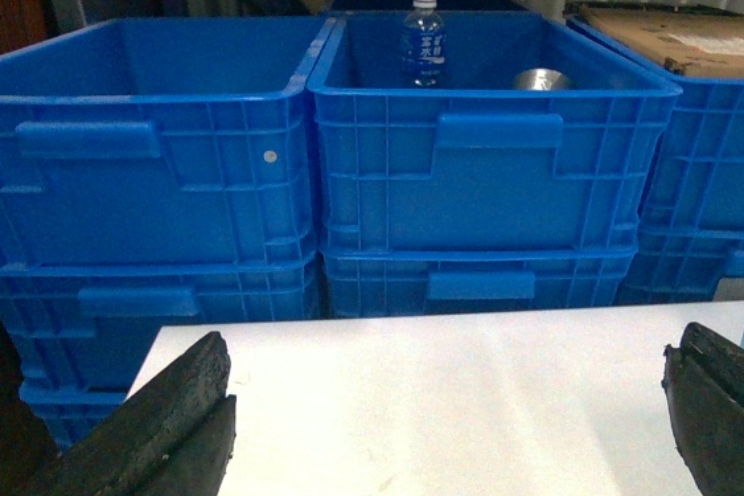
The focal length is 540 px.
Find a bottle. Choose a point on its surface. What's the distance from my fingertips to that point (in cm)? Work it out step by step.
Where the fingertips would meet: at (450, 355), depth ≈ 10.0 cm
Bottle: at (423, 31), depth ≈ 71.0 cm
Ahead = object depth - fingertip depth = 71.0 - 10.0 = 61.0 cm
Right of the fingertips ≈ 1.7 cm
Down from the fingertips ≈ -29.4 cm
Total distance = √(ahead² + right² + down²) = √(61.0² + 1.7² + (-29.4)²) = 67.7 cm
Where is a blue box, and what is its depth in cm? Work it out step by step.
Pixel: (479, 165)
Edge pixels: (320, 132), (661, 132)
Size in the image = 661 - 320 = 341 px
Physical size ≈ 29.5 cm
Depth = focal length · physical size / size in the image = 540 · 29.5 / 341 = 46.7 cm
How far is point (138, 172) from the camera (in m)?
0.431
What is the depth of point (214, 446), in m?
0.096
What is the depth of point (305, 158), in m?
0.467
